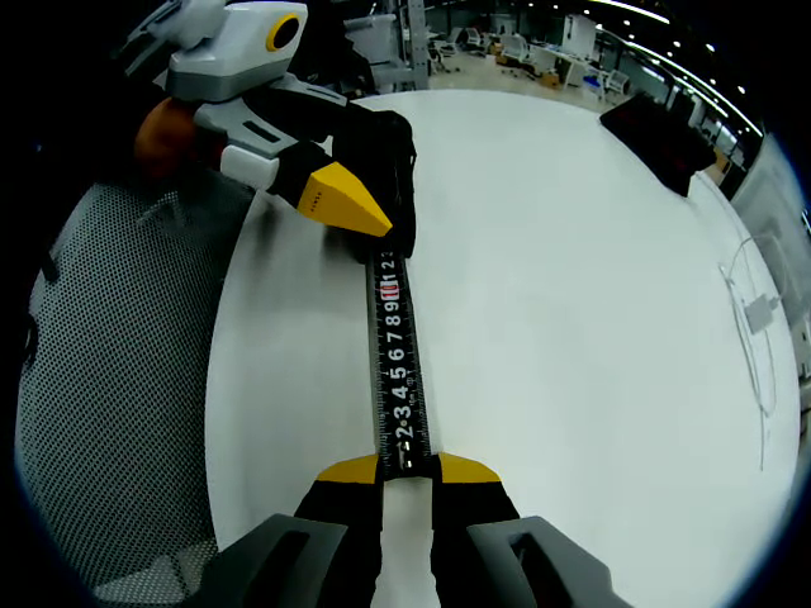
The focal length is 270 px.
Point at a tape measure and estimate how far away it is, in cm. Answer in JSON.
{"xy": [403, 440], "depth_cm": 10.8}
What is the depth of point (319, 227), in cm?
19.7
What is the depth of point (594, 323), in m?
0.150
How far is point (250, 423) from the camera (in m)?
0.136
